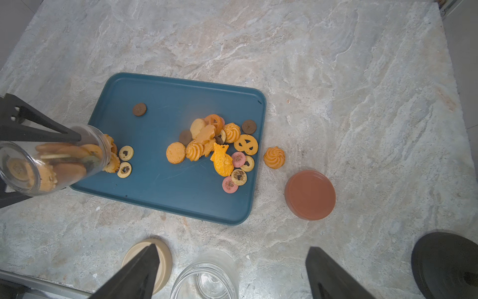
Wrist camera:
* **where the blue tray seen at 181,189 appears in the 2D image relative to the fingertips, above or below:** Above.
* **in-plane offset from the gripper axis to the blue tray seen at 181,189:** 10.0 centimeters left, then 10.9 centimeters down.
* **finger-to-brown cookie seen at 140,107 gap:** 38.9 centimeters.
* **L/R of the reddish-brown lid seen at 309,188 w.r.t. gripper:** Right.
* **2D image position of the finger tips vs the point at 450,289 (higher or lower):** Higher.
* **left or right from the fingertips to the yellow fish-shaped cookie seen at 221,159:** Left.
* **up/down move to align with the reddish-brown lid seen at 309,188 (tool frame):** 9.0 centimeters down.
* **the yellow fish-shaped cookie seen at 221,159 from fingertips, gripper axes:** 2.1 centimeters left, then 5.3 centimeters down, then 21.6 centimeters forward.
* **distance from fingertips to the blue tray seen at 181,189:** 25.3 centimeters.
